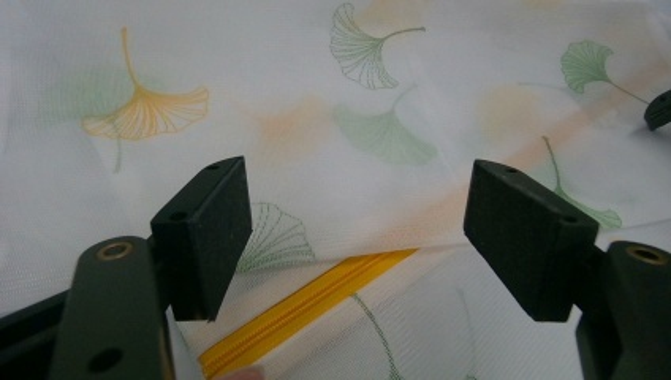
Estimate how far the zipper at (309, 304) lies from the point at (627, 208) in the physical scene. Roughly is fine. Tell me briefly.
Roughly 16 cm in a straight line.
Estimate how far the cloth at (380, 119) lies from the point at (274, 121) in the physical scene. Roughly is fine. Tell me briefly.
Roughly 5 cm in a straight line.
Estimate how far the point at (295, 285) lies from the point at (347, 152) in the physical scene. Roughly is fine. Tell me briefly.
Roughly 7 cm in a straight line.
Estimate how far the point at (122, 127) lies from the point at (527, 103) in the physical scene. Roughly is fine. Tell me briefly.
Roughly 22 cm in a straight line.
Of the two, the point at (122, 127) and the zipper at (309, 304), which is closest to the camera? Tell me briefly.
The zipper at (309, 304) is closer to the camera.
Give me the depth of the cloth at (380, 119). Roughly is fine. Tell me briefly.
About 18 cm.
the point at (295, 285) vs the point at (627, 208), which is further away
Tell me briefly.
The point at (627, 208).
